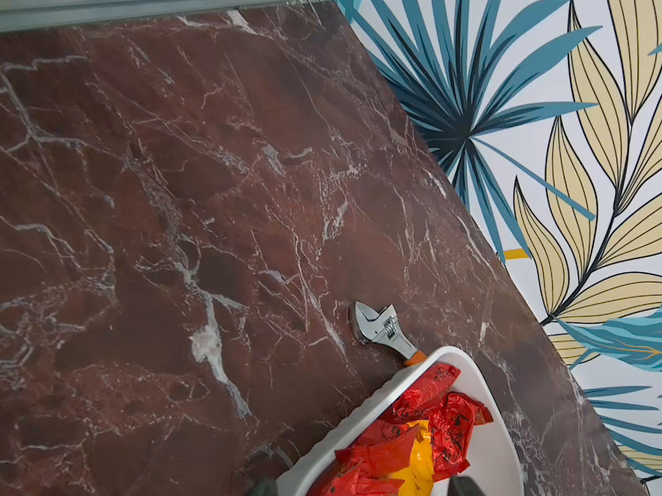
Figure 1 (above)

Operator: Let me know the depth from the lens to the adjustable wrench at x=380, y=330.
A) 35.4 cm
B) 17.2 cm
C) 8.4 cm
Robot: A
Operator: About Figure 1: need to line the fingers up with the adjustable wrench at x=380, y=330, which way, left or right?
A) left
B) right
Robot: B
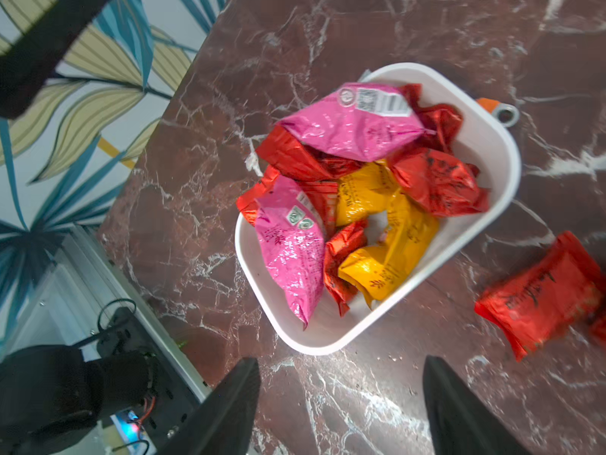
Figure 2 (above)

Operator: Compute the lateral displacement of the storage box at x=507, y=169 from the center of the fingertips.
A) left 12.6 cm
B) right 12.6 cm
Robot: B
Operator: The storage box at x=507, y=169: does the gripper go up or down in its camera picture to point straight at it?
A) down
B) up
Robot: B
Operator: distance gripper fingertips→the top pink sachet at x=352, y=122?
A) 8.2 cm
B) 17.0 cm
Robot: B
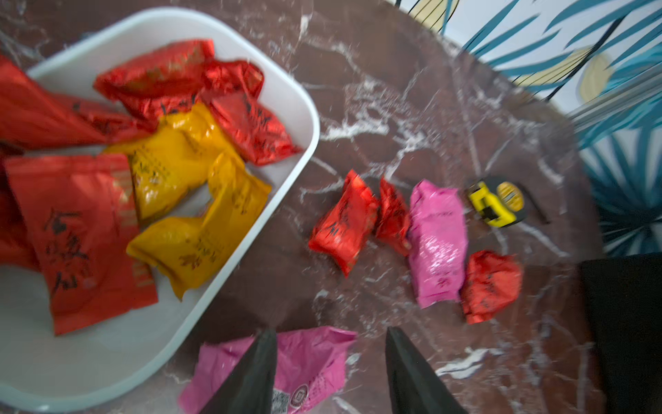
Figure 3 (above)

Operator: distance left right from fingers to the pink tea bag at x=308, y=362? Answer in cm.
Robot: Left 1.6 cm
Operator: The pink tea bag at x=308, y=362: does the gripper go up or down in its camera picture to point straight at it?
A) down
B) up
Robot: A
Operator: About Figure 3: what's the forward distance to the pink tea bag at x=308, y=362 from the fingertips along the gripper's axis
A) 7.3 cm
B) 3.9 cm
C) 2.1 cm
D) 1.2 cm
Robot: B
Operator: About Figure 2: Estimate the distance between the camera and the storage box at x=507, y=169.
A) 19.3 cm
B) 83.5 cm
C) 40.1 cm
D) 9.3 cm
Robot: A
